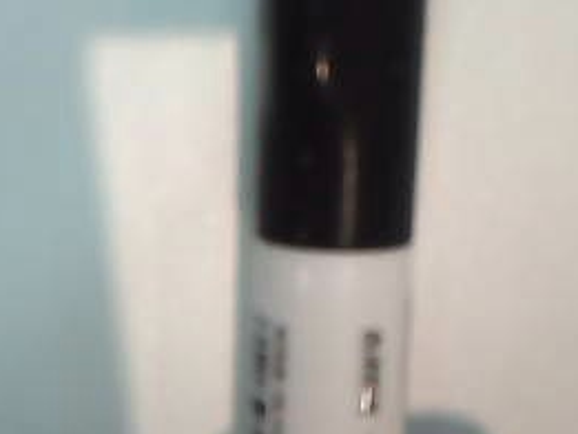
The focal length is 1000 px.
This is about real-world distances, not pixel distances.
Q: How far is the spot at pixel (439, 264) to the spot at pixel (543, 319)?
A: Measured point to point, the spot at pixel (439, 264) and the spot at pixel (543, 319) are 13 mm apart.
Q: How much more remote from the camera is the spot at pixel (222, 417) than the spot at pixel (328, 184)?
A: With the spot at pixel (328, 184) set to zero depth, the spot at pixel (222, 417) sits at 21 mm.
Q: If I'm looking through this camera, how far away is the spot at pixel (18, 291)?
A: Looking through the camera, the spot at pixel (18, 291) is about 96 mm away.
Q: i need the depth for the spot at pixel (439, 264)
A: Looking through the camera, the spot at pixel (439, 264) is about 101 mm away.
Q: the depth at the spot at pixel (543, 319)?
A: Looking through the camera, the spot at pixel (543, 319) is about 103 mm away.
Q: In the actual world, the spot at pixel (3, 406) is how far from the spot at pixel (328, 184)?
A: The distance from the spot at pixel (3, 406) to the spot at pixel (328, 184) is 41 mm.
